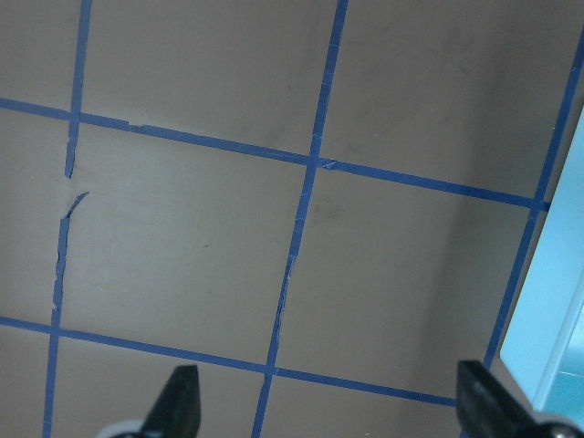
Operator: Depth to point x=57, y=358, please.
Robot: Roughly 48.6 cm.
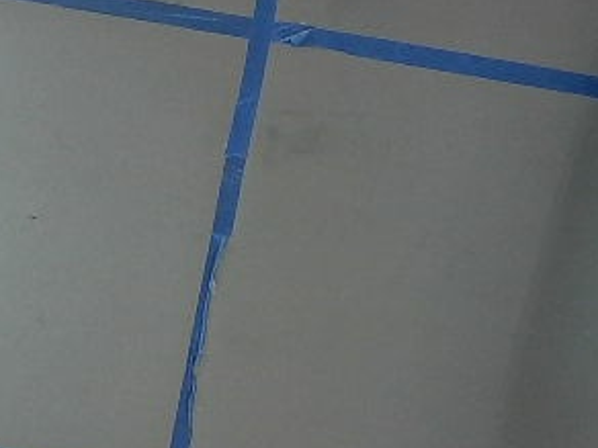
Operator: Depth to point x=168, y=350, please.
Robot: Roughly 48.3 cm.
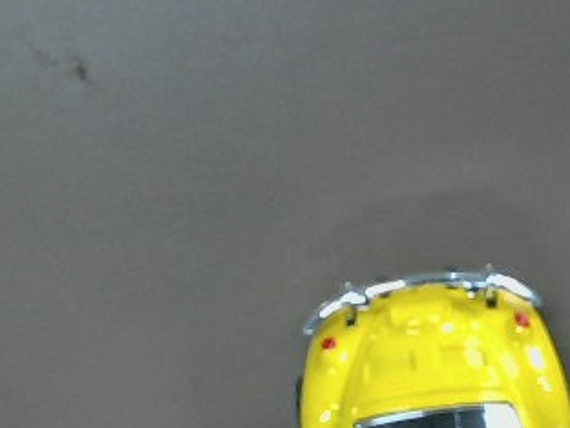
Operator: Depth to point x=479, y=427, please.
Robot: Roughly 12.9 cm.
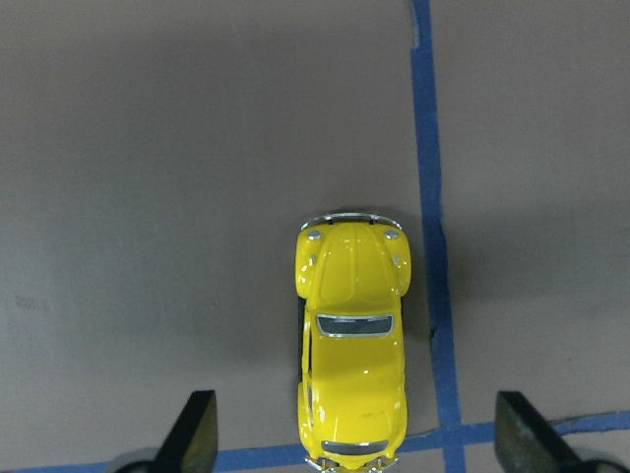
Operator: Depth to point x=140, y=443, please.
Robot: Roughly 21.4 cm.
